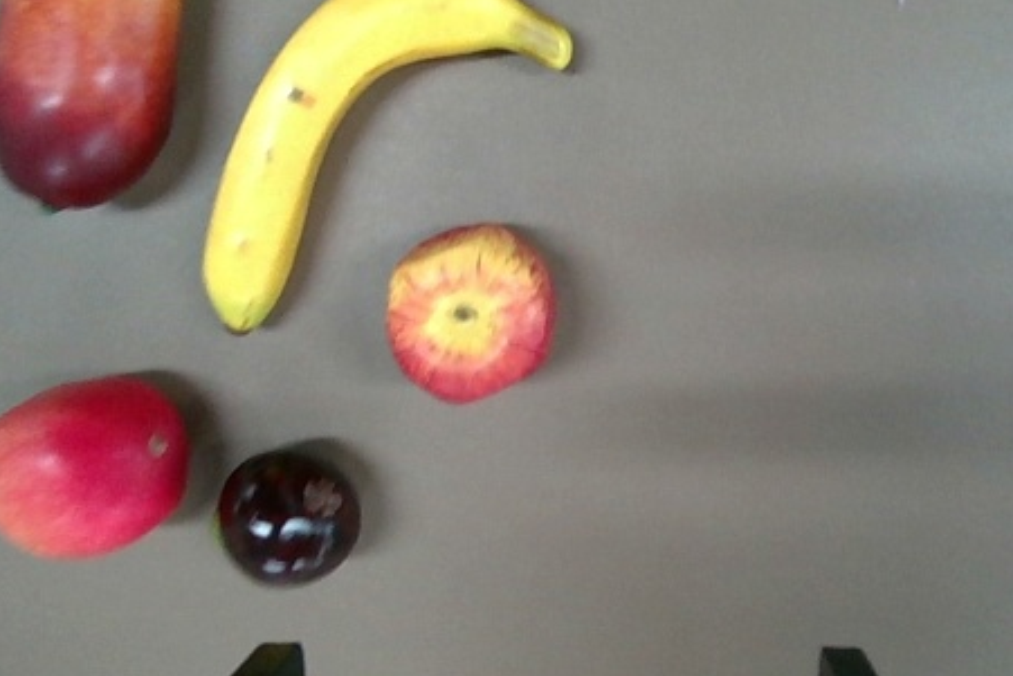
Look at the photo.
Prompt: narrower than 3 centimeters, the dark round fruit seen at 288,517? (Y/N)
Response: N

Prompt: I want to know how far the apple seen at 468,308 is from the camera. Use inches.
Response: 13.3 inches

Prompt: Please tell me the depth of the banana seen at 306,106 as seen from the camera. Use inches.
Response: 13.6 inches

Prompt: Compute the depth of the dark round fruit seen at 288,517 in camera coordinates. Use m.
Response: 0.367 meters

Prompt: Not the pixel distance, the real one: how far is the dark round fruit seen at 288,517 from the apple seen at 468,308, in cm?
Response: 12.2 centimeters

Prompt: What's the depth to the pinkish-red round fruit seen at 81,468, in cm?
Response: 34.5 centimeters

